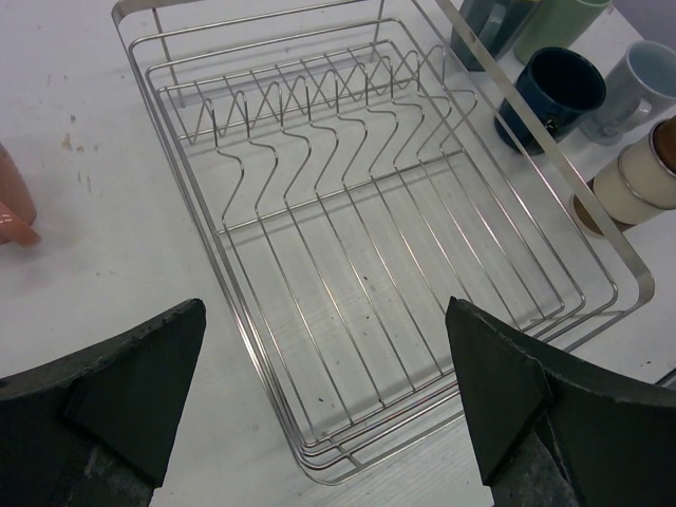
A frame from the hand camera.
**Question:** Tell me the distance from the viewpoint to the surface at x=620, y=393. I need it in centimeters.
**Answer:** 6.5 cm

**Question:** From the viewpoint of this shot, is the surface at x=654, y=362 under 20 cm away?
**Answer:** no

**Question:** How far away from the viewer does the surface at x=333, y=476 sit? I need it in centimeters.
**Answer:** 32.8 cm

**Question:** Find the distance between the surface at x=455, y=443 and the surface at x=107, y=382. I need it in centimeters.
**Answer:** 33.3 cm

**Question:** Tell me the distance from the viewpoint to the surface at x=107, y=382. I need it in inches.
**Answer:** 3.5 in

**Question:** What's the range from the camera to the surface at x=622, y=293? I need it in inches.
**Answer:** 17.6 in

